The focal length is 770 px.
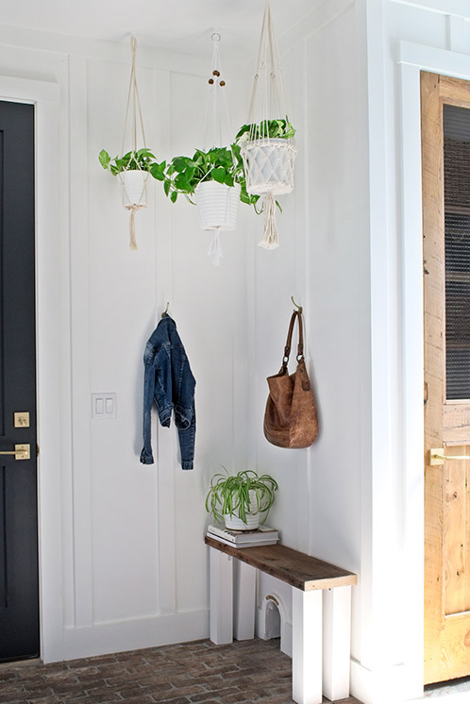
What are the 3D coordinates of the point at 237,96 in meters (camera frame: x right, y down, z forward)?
(0.01, -1.18, 3.59)

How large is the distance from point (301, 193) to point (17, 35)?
1.33 meters

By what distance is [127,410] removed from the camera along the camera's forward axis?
3294mm

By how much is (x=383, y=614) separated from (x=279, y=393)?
917 millimetres

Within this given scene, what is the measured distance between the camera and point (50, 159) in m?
3.18

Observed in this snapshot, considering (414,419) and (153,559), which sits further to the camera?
(153,559)

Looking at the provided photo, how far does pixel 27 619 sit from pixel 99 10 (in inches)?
96.6

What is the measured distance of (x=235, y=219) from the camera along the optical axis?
316cm

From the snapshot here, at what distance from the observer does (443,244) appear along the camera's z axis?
2898mm

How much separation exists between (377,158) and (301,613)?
5.36 feet

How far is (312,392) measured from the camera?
10.1 ft

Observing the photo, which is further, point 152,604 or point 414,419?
point 152,604

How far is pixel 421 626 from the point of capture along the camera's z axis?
277cm

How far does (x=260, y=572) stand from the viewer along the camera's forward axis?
3.48 meters

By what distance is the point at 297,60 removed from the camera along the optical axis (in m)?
3.20

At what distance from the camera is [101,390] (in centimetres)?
325

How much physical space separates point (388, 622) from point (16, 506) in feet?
5.00

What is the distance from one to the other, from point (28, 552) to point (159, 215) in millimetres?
1539

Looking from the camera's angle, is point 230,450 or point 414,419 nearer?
point 414,419

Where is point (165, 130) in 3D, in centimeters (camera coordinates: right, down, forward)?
(-31, -98, 342)

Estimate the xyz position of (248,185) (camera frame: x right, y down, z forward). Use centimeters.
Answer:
(5, -61, 281)
